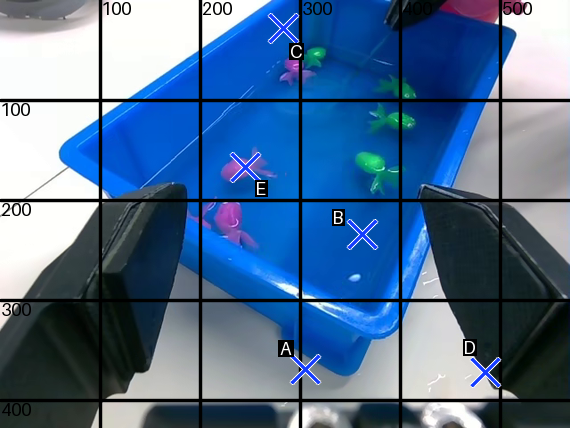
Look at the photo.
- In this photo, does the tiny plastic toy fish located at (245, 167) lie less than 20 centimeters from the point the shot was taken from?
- No
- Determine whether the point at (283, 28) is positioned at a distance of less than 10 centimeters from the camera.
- No
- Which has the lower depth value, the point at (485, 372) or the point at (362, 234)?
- The point at (485, 372)
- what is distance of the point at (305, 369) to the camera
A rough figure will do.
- 19 centimeters
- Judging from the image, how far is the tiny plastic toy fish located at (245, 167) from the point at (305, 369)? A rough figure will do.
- 14 centimeters
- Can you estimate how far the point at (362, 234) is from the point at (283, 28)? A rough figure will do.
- 20 centimeters
